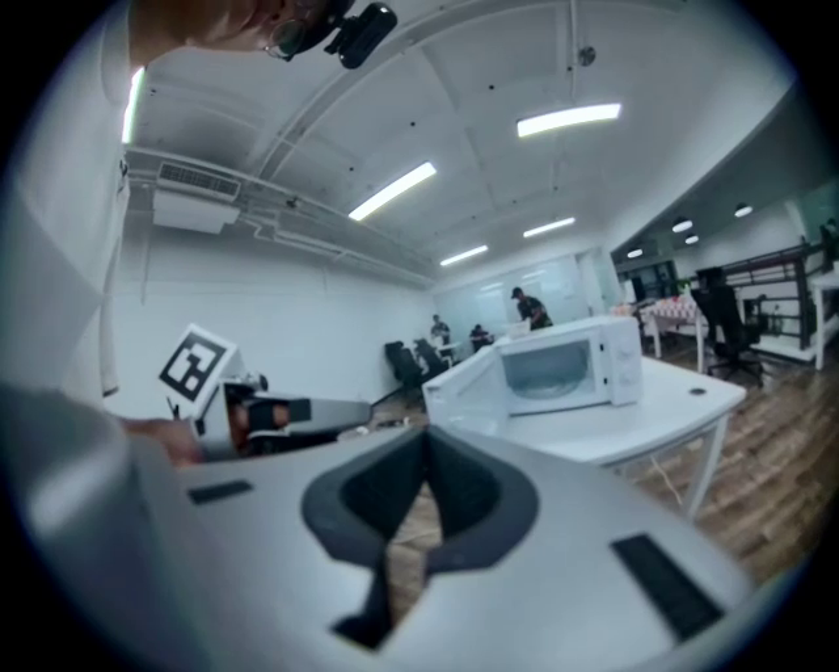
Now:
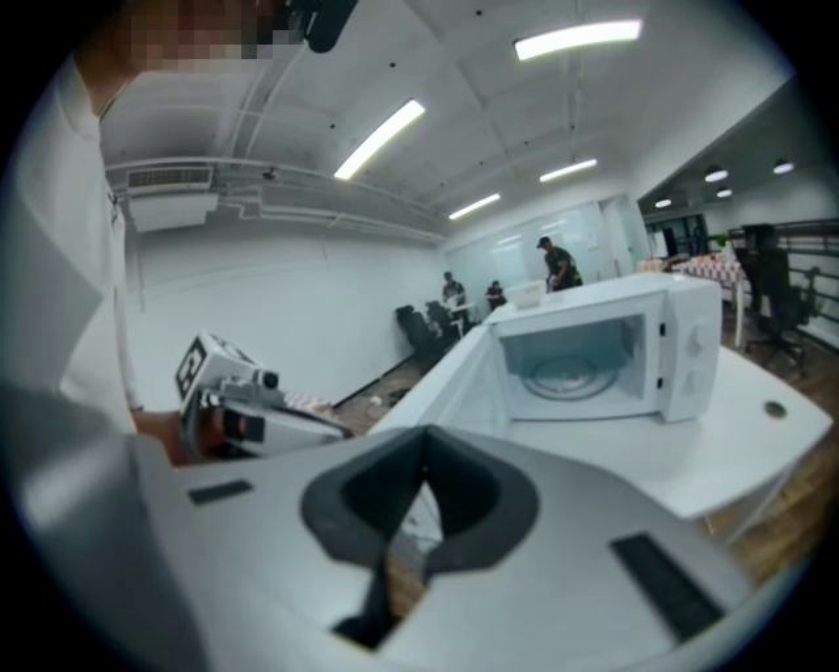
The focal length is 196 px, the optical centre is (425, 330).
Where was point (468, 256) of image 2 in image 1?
[455, 300]
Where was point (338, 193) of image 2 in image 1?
[345, 230]
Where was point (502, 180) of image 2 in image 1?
[490, 233]
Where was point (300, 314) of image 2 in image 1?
[296, 338]
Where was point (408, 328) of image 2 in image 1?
[395, 363]
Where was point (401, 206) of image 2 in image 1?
[398, 249]
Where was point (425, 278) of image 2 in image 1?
[414, 317]
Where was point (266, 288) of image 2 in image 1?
[267, 308]
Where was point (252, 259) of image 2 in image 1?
[257, 278]
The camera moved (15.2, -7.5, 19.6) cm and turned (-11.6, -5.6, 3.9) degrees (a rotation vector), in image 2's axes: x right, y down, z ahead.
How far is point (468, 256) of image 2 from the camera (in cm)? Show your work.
Match in image 1: (455, 300)
Lens distortion: small
Without the rotation = (455, 300) rotated by (11.6, 5.6, -3.9) degrees = (474, 254)
Shift in x = 474 - 468 = 6 px, too small to triangulate
Depth: about 535.5 cm
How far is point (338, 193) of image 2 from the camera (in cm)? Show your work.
Match in image 1: (345, 230)
Lens distortion: too large to triangulate
Depth: about 290.3 cm
